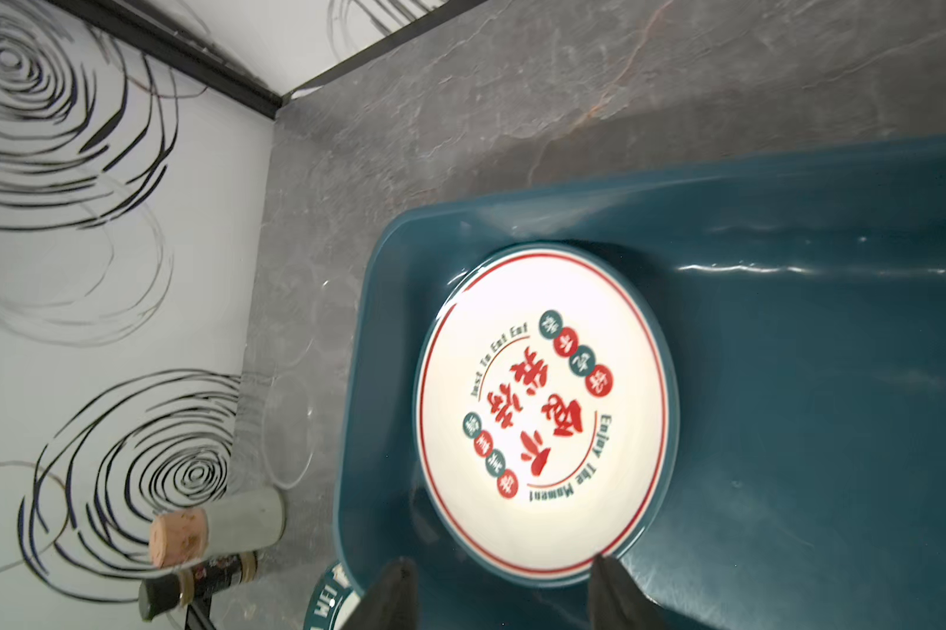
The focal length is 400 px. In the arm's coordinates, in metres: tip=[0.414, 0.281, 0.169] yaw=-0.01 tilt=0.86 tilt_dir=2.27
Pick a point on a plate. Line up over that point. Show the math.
Plate: at (546, 398)
Going straight down, the gripper lands at: (650, 489)
Error right in the picture ≈ -0.067 m
Error up in the picture ≈ 0.044 m
Picture right, in the arm's axes = (cos(yaw), sin(yaw)) = (cos(-0.01), sin(-0.01)) = (1.000, -0.010)
Picture up, in the arm's axes = (-sin(yaw), cos(yaw)) = (0.010, 1.000)
Move = error right · picture right + error up · picture up = -0.067 · (1.000, -0.010) + 0.044 · (0.010, 1.000) = (-0.067, 0.045) m
New position = tip + move = (0.414, 0.281) + (-0.067, 0.045) = (0.347, 0.326) m
Distance to move = √((-0.067)² + 0.045²) = 0.081 m
Lined up before the move (within 0.02 m)? 0.081 ≥ 0.02, so no
